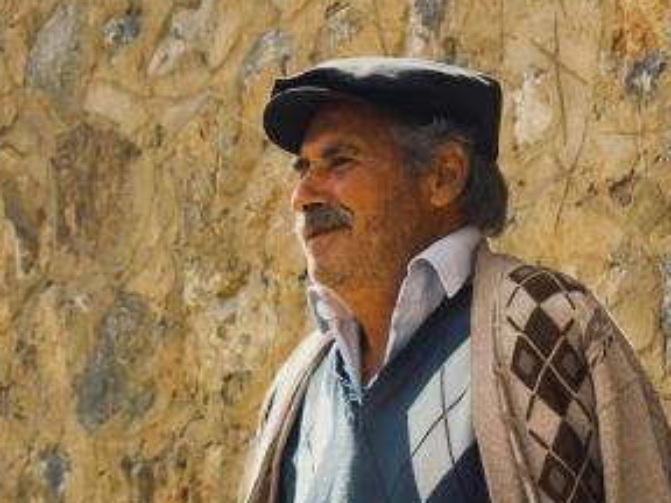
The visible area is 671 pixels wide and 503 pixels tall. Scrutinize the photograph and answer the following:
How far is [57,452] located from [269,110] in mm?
2153

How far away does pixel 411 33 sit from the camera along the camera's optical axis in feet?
14.9

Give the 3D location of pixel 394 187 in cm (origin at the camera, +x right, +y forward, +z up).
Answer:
(9, 340, 10)

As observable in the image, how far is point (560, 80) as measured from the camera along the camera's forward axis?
415 cm

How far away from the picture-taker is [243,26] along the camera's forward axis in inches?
195

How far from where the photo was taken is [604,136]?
13.2ft

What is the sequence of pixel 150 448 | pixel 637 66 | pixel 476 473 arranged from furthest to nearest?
pixel 150 448
pixel 637 66
pixel 476 473

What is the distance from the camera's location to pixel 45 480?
541 cm

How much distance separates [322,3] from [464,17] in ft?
1.51

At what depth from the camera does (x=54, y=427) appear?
17.7ft

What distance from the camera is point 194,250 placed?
16.6 feet

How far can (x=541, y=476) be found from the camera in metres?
3.04

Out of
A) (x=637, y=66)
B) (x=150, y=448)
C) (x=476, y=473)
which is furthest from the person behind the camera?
(x=150, y=448)

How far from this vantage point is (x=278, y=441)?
3.48 meters

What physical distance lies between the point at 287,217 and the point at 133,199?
554 millimetres

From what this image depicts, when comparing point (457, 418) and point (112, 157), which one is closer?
point (457, 418)

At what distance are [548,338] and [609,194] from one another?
0.92m

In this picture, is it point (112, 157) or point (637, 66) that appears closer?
point (637, 66)

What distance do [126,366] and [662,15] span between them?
1767 mm

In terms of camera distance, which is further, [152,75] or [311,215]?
[152,75]

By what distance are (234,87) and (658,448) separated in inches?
82.0

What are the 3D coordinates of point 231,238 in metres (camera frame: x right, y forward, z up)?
(-0.22, 4.94, 0.03)

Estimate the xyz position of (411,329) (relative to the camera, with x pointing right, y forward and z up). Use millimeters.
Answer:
(110, 3323, -113)
